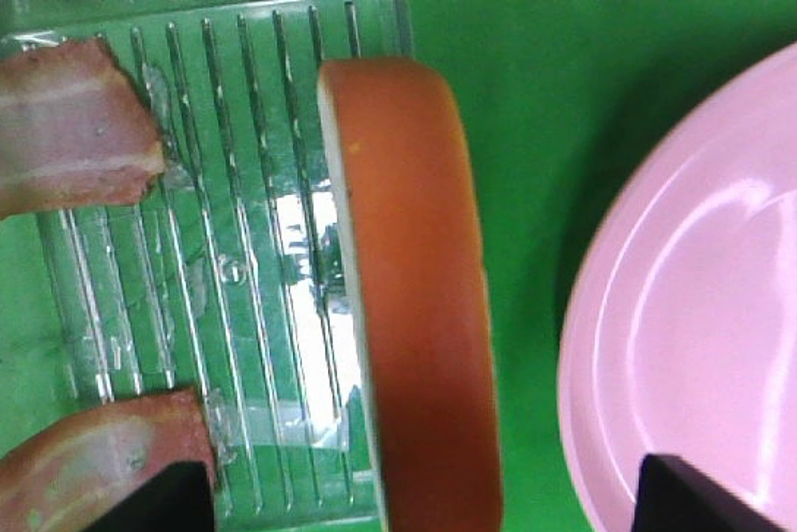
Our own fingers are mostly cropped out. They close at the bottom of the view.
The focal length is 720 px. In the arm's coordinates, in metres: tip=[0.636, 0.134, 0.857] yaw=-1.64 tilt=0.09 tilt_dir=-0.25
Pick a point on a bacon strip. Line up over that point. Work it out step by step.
Bacon strip: at (54, 131)
Going straight down, the gripper lands at: (422, 509)
Error right in the picture: about -0.108 m
Error up in the picture: about 0.056 m
Picture right, in the arm's axes = (cos(yaw), sin(yaw)) = (cos(-1.64), sin(-1.64)) = (-0.069, -0.998)
Picture up, in the arm's axes = (-sin(yaw), cos(yaw)) = (0.998, -0.069)
Move = error right * picture right + error up * picture up = -0.108 * (-0.069, -0.998) + 0.056 * (0.998, -0.069) = (0.063, 0.104) m
Goal = tip + move = (0.636, 0.134) + (0.063, 0.104) = (0.699, 0.238) m
Length of the move = sqrt(0.063^2 + 0.104^2) = 0.122 m
Lined up to begin with (within 0.02 m)? 0.122 >= 0.02, so no
